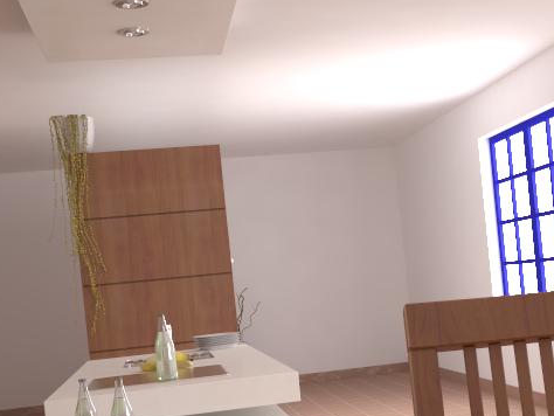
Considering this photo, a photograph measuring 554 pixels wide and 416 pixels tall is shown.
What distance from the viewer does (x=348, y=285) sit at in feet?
37.3

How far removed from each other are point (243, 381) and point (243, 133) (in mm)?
6310

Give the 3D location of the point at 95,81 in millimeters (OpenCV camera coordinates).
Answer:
(-1139, -796, 6865)

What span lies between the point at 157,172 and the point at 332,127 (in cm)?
350

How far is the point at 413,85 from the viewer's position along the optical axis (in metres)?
7.89

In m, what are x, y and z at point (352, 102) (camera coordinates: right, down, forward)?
(0.61, -0.85, 8.41)

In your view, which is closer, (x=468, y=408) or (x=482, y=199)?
(x=468, y=408)

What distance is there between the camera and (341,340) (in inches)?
445

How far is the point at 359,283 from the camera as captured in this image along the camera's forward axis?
37.3 ft

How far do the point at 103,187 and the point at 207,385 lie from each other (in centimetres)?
320

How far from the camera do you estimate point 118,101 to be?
7.60 meters

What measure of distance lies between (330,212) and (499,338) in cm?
1020

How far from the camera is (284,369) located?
11.9 ft

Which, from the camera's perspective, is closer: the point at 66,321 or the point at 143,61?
the point at 143,61

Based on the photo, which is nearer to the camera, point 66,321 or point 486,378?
point 486,378

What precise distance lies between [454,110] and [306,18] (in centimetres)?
379

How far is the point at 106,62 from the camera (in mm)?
6360

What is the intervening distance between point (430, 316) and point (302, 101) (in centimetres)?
702

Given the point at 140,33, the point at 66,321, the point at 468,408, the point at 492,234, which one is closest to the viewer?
the point at 140,33

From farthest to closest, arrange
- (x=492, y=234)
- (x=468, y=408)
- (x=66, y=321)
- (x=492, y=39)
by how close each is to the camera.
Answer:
1. (x=66, y=321)
2. (x=492, y=234)
3. (x=468, y=408)
4. (x=492, y=39)

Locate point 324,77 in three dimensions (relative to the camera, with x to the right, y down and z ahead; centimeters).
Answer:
(33, -90, 732)

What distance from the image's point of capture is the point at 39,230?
11.0 m

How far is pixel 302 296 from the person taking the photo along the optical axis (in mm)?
11292
